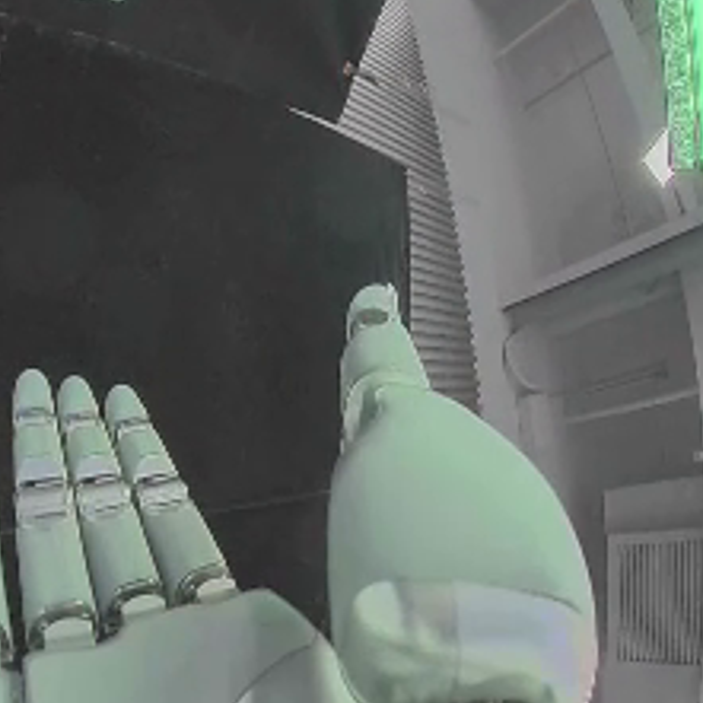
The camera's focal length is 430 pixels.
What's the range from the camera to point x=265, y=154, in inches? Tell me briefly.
The depth of point x=265, y=154 is 39.4 in.
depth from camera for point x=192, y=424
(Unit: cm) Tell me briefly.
Point x=192, y=424 has a depth from the camera of 78.1 cm.
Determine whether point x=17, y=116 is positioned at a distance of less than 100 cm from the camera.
yes
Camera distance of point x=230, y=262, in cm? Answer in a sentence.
The estimated depth of point x=230, y=262 from the camera is 90.3 cm.
